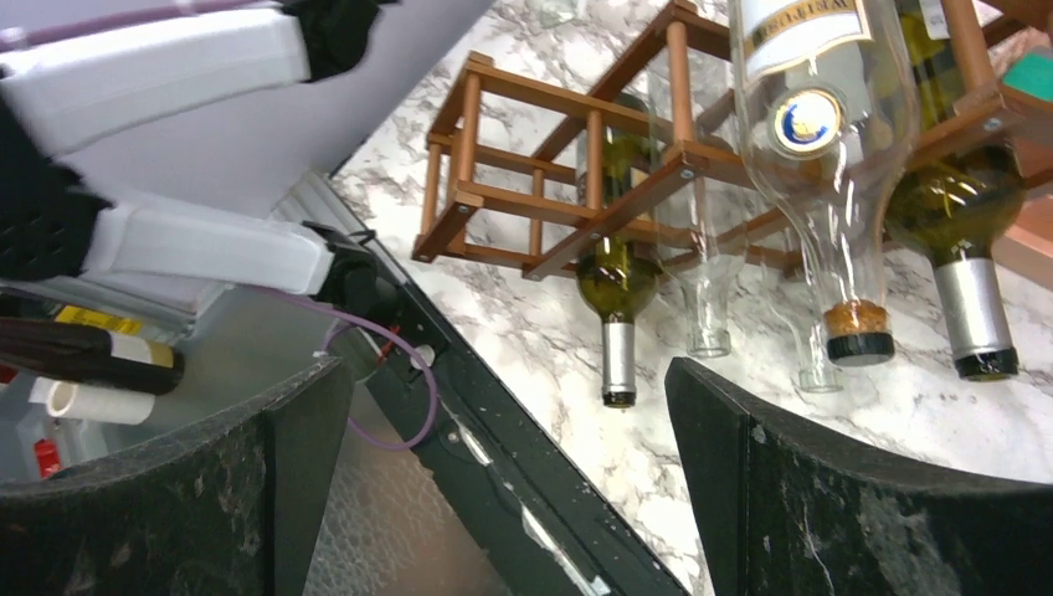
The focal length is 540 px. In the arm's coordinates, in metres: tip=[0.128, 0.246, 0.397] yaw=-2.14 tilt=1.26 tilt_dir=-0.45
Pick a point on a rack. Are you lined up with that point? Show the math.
Rack: at (1000, 112)
Going straight down, the gripper lands at: (679, 464)
Offset right in the picture ≈ 0.202 m
Offset up in the picture ≈ 0.147 m
Picture right, in the arm's axes = (cos(yaw), sin(yaw)) = (cos(-2.14), sin(-2.14)) = (-0.539, -0.842)
Picture up, in the arm's axes = (-sin(yaw), cos(yaw)) = (0.842, -0.539)
Move = offset right · picture right + offset up · picture up = 0.202 · (-0.539, -0.842) + 0.147 · (0.842, -0.539) = (0.015, -0.249) m
Target = tip + move = (0.128, 0.246) + (0.015, -0.249) = (0.143, -0.003) m
Distance to move = √(0.015² + (-0.249)²) = 0.249 m
Lined up (within 0.02 m)? 0.249 ≥ 0.02, so no
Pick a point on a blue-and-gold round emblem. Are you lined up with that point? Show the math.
Blue-and-gold round emblem: at (806, 123)
Going straight down, the gripper lands at: (679, 464)
Offset right in the picture ≈ 0.109 m
Offset up in the picture ≈ 0.141 m
Picture right, in the arm's axes = (cos(yaw), sin(yaw)) = (cos(-2.14), sin(-2.14)) = (-0.539, -0.842)
Picture up, in the arm's axes = (-sin(yaw), cos(yaw)) = (0.842, -0.539)
Move = offset right · picture right + offset up · picture up = 0.109 · (-0.539, -0.842) + 0.141 · (0.842, -0.539) = (0.060, -0.168) m
Target = tip + move = (0.128, 0.246) + (0.060, -0.168) = (0.188, 0.078) m
Distance to move = √(0.060² + (-0.168)²) = 0.178 m
Lined up (within 0.02 m)? 0.178 ≥ 0.02, so no
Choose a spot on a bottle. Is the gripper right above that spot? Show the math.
Bottle: at (955, 205)
Going straight down, the gripper lands at: (679, 464)
Offset right in the picture ≈ 0.197 m
Offset up in the picture ≈ 0.131 m
Picture right, in the arm's axes = (cos(yaw), sin(yaw)) = (cos(-2.14), sin(-2.14)) = (-0.539, -0.842)
Picture up, in the arm's axes = (-sin(yaw), cos(yaw)) = (0.842, -0.539)
Move = offset right · picture right + offset up · picture up = 0.197 · (-0.539, -0.842) + 0.131 · (0.842, -0.539) = (0.004, -0.236) m
Target = tip + move = (0.128, 0.246) + (0.004, -0.236) = (0.132, 0.010) m
Distance to move = √(0.004² + (-0.236)²) = 0.236 m
Lined up (within 0.02 m)? 0.236 ≥ 0.02, so no
